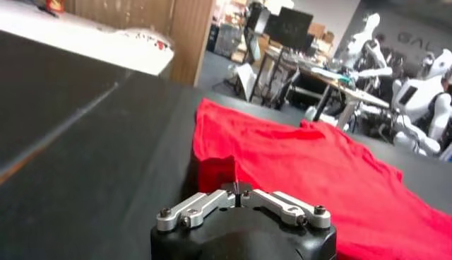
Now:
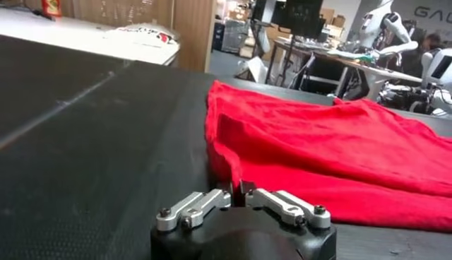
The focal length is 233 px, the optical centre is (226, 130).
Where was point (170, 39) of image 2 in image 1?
[166, 47]
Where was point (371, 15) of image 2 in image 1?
[354, 39]
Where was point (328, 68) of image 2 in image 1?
[313, 81]
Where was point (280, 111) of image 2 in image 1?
[253, 130]
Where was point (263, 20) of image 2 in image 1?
[256, 30]
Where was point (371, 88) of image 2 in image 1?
[347, 107]
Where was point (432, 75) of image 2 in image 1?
[399, 102]
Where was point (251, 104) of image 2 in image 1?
[231, 122]
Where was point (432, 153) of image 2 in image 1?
[364, 174]
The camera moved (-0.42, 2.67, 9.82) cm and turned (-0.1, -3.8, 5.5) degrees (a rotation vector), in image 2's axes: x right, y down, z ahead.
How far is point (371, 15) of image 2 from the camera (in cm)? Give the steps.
In image 1: (354, 39)
Lens distortion: small
Without the rotation = (354, 39) rotated by (0.1, 3.8, -5.5) degrees = (365, 22)
Parallax in y = 22 - 15 = 7 px, too small to triangulate
Estimated depth ≈ 251.9 cm
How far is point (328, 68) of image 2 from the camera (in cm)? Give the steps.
In image 1: (313, 81)
Lens distortion: small
Without the rotation = (313, 81) rotated by (0.1, 3.8, -5.5) degrees = (326, 70)
Parallax in x = 326 - 328 = -2 px, too small to triangulate
Estimated depth ≈ 386.7 cm
